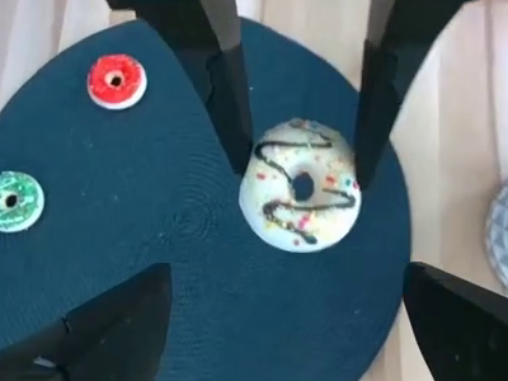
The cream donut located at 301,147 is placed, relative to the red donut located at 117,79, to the right in this shot.
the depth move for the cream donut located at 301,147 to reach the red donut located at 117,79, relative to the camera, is farther
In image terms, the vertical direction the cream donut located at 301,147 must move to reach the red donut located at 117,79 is up.
